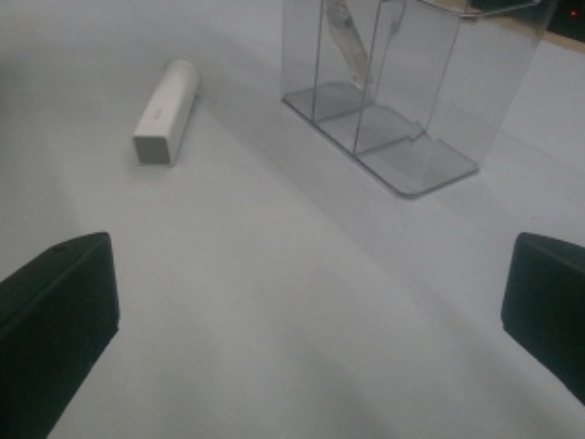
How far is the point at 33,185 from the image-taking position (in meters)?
0.193

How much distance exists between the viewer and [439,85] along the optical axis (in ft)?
0.523

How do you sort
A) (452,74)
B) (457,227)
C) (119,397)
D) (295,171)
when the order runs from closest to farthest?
(119,397) → (452,74) → (457,227) → (295,171)

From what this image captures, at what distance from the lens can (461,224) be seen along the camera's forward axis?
193 millimetres

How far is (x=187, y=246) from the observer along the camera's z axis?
0.171 meters

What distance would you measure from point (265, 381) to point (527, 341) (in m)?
0.078

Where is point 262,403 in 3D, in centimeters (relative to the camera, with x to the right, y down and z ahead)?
(-1.0, 5.8, 12.5)

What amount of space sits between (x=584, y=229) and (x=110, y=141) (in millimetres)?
251

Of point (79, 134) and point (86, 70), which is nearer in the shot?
point (79, 134)

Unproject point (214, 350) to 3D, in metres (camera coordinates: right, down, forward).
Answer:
(-0.027, 0.045, 0.136)

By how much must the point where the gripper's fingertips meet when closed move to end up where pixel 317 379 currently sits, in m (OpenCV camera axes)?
(0.007, 0.046, 0.019)

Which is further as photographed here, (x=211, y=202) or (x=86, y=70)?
(x=86, y=70)

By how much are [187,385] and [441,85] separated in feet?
0.475

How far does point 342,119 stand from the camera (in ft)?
0.731

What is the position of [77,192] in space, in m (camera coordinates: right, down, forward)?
(-0.107, -0.013, 0.191)

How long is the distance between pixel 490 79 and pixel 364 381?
0.136 meters

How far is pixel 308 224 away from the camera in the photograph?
0.186m

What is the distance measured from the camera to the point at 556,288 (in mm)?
77

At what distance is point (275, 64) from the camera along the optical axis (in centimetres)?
32.1

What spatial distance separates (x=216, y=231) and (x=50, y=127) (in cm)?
14.2

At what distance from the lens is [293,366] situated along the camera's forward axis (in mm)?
134

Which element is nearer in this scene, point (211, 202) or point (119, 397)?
point (119, 397)

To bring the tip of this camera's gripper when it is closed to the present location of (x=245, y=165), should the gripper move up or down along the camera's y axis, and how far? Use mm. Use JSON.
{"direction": "up", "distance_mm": 36}

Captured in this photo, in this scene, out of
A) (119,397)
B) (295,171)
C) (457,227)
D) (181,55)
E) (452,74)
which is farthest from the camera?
(181,55)

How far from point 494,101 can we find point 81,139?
0.724ft

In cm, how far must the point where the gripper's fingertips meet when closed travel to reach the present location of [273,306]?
4.8

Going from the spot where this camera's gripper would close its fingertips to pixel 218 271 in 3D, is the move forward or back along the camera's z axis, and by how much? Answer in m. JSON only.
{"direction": "forward", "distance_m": 0.049}
